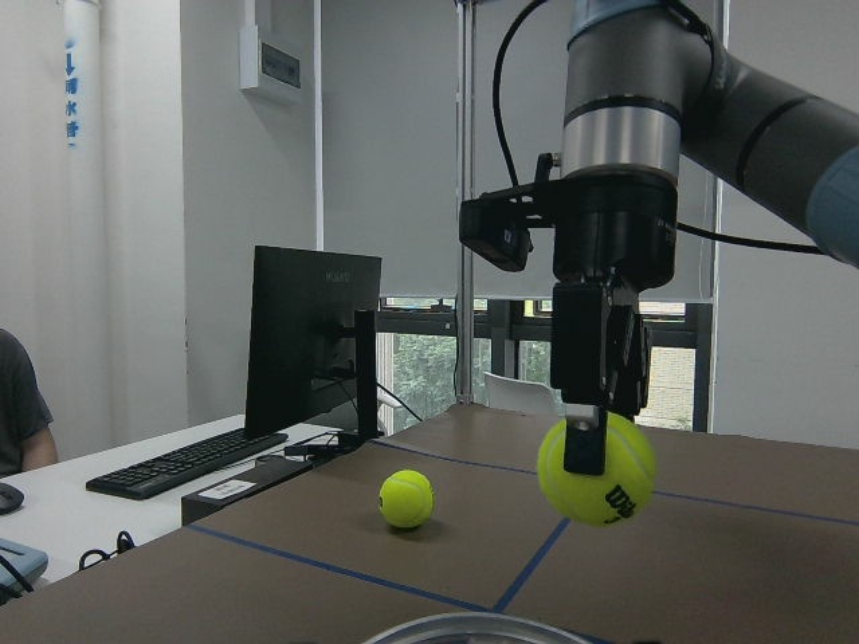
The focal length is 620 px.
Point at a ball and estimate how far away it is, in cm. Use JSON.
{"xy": [607, 499], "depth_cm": 35.7}
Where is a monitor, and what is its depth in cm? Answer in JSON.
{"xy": [312, 356], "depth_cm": 114.7}
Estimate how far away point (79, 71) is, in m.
2.16
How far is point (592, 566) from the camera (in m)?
0.65
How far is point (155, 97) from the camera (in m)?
2.18
